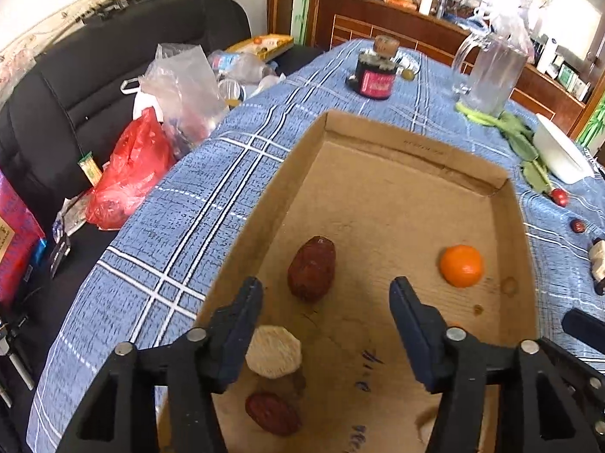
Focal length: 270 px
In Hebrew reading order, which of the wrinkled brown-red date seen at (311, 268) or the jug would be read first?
The jug.
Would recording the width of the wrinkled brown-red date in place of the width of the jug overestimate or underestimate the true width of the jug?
Underestimate.
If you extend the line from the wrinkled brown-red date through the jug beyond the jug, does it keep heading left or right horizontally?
Right.
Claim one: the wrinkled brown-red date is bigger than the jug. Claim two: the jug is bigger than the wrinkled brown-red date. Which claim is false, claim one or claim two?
Claim one.
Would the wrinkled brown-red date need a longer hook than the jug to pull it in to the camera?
No.
